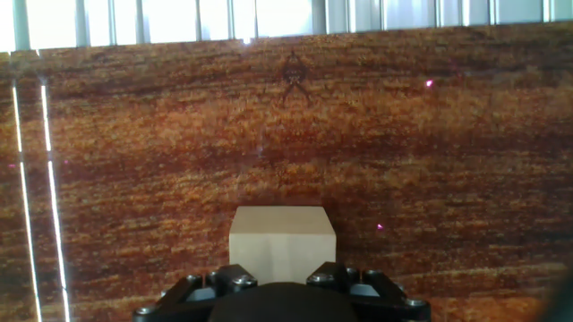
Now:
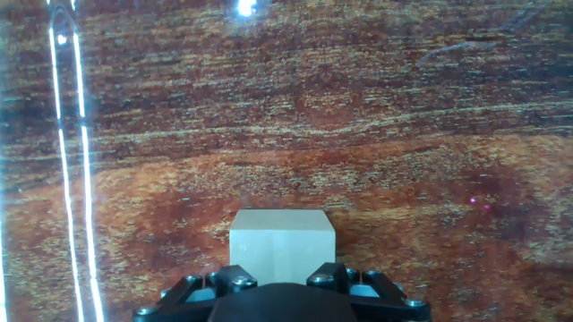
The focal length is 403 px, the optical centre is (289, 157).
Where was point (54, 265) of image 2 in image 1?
out of view
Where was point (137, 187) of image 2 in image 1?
out of view
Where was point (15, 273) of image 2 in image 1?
out of view
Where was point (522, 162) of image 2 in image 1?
out of view
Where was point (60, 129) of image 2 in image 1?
[39, 302]
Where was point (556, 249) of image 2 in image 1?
out of view
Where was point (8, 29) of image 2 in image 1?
out of view
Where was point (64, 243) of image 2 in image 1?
out of view
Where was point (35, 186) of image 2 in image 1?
out of view
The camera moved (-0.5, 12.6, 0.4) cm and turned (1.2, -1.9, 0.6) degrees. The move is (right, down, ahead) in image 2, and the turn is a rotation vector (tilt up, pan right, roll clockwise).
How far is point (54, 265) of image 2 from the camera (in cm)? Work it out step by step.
In image 1: out of view, so can't triangulate
Estimated depth ≈ 27.8 cm
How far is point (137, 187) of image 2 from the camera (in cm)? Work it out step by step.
In image 1: out of view, so can't triangulate
Estimated depth ≈ 27.8 cm
